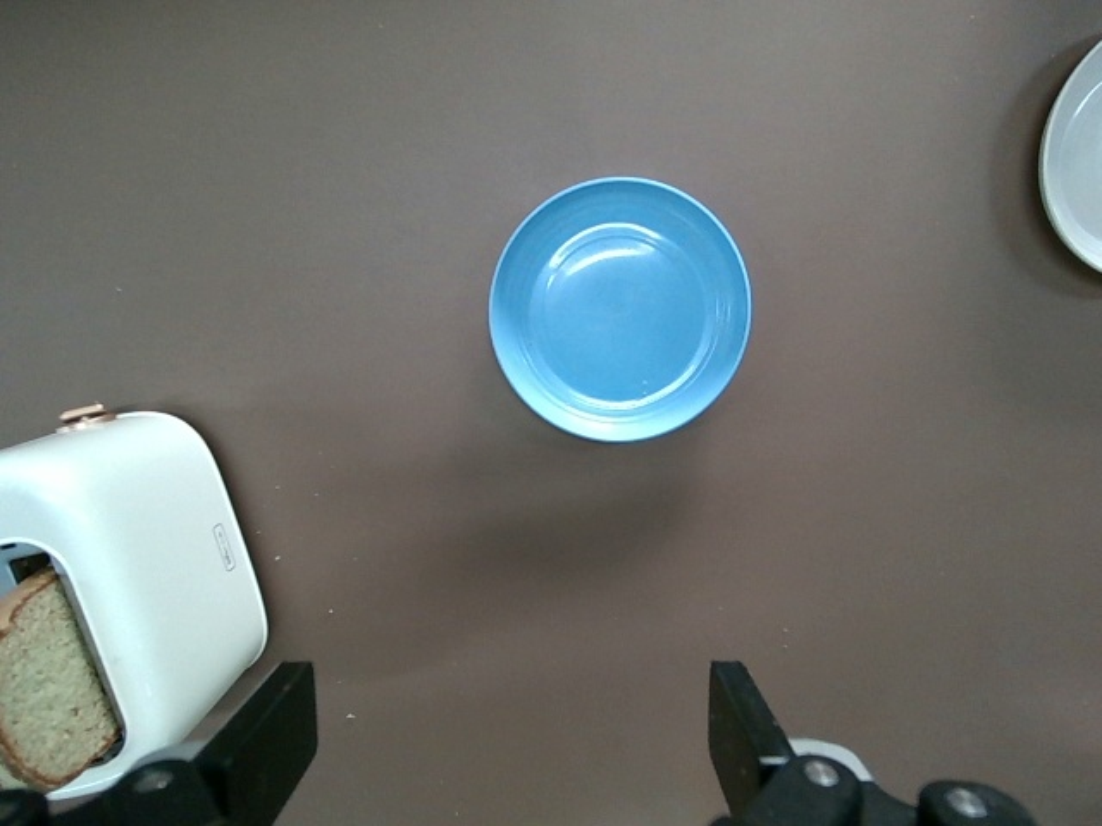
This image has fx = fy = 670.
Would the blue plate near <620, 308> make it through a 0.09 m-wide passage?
No
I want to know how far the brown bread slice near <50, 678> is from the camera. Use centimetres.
37.6
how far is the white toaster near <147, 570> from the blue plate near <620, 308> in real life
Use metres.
0.377
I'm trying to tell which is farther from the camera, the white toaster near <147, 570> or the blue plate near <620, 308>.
blue plate
